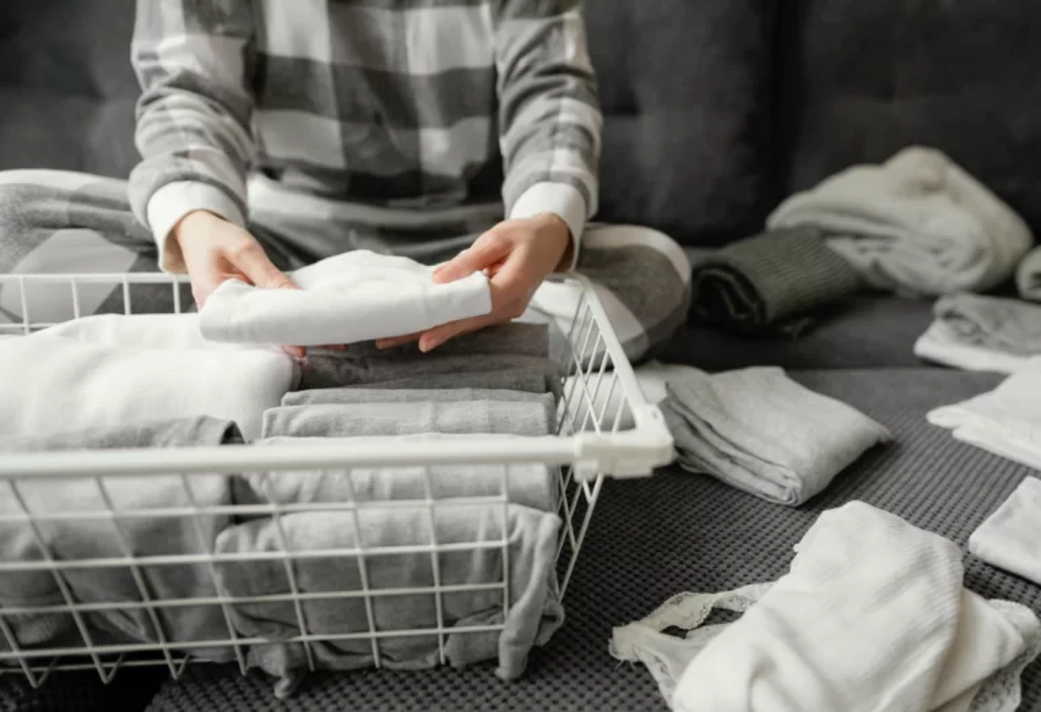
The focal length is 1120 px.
Which of these is closer to the viewer: the gray folded garment @ (396, 574) or the dark green folded garment @ (770, 282)?
(A) the dark green folded garment (B) the gray folded garment
=> B
How far from the dark green folded garment @ (770, 282) is the white folded garment @ (344, 304)?
(A) 0.35 metres (B) 0.71 metres
=> B
Has the surface at (969, 105) got more than 1 metre of space between it and the camera?
(A) Yes (B) No
=> A
